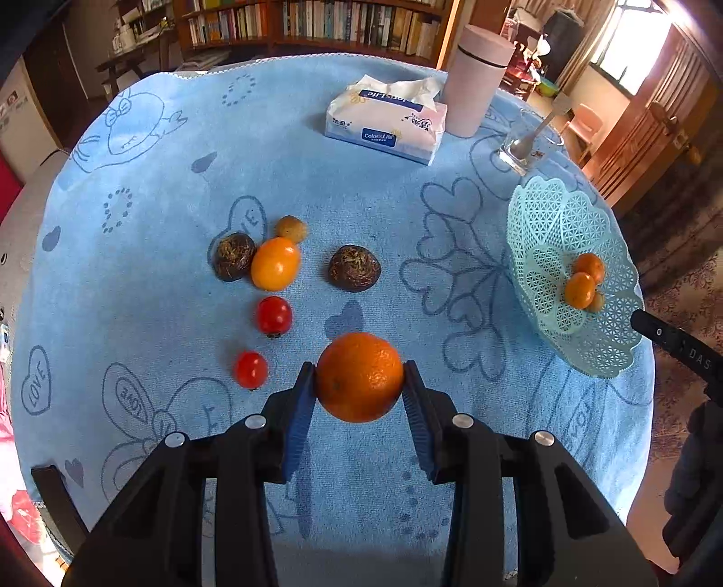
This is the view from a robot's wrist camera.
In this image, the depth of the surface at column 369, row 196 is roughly 25.9 cm.
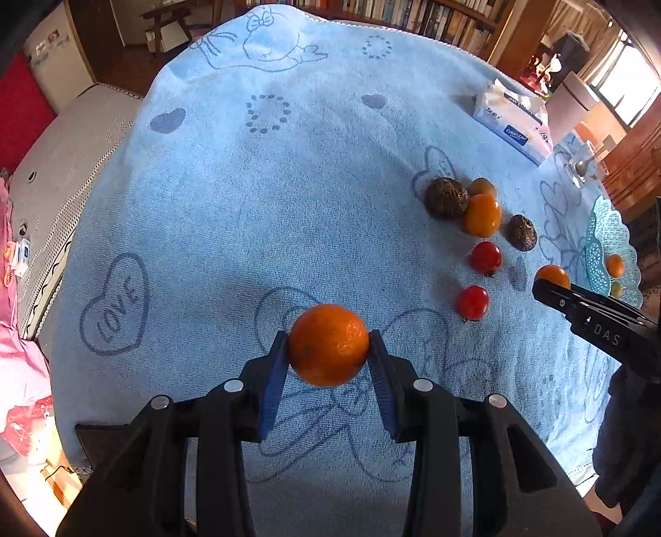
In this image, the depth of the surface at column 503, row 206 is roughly 22.6 cm.
